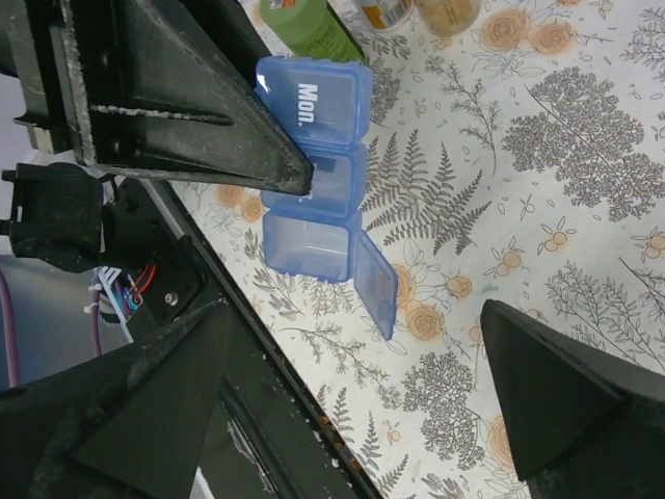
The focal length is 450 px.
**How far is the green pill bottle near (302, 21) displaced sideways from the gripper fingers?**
4.2 centimeters to the left.

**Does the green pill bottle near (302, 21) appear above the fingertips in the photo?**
Yes.

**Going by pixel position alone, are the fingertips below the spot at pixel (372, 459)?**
No.

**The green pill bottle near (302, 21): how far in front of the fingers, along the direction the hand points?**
28.0 centimeters.

